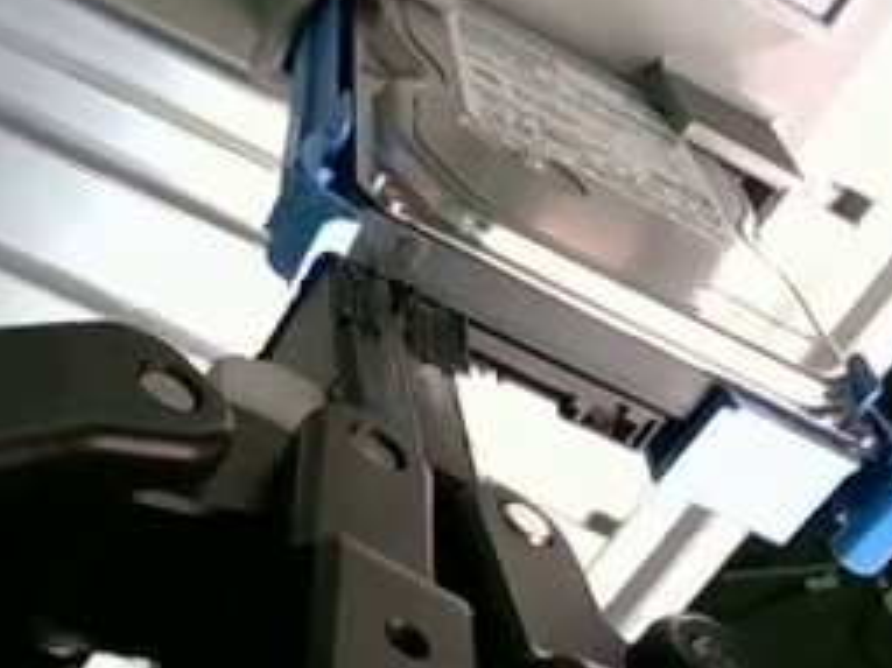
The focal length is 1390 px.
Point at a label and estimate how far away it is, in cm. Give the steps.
Location: (540, 106)
Opposite edges: (458, 63), (709, 188)
Size in pixels = √((709 − 458)² + (188 − 63)²) = 280 px
Real size ≈ 6.0 cm
Depth = focal length × real size ÷ size in pixels = 1390 × 6.0 ÷ 280 = 29.8 cm
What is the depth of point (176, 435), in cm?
10.8
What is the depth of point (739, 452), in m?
0.23
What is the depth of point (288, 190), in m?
0.21
